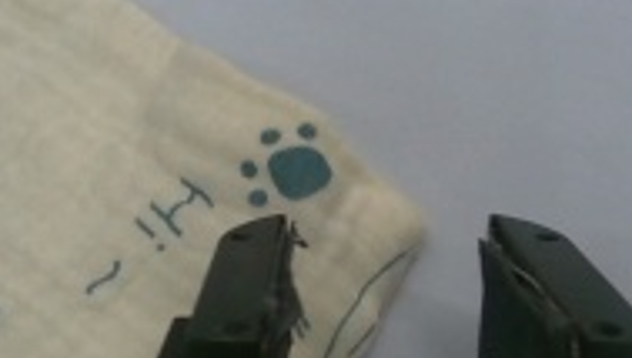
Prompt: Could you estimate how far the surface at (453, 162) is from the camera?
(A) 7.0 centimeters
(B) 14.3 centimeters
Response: (B) 14.3 centimeters

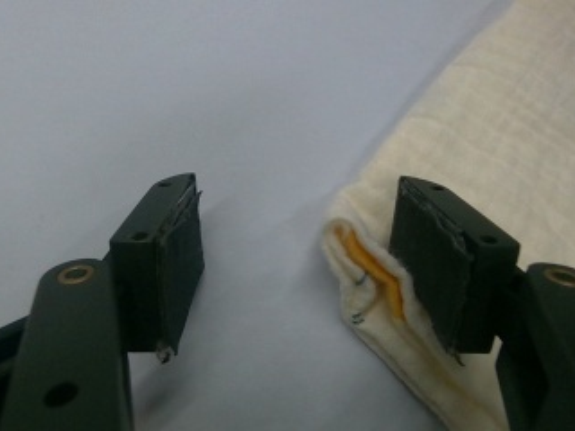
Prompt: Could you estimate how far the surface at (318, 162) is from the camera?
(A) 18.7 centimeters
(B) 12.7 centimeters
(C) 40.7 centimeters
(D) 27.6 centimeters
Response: (B) 12.7 centimeters

